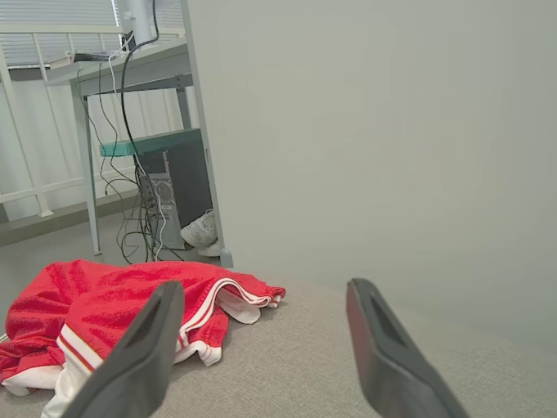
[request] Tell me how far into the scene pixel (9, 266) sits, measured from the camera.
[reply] 1.990 metres
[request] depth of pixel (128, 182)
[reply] 2.804 metres
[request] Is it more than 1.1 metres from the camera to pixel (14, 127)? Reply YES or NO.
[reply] YES
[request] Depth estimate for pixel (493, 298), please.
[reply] 0.627 metres
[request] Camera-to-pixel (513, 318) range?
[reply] 0.612 metres
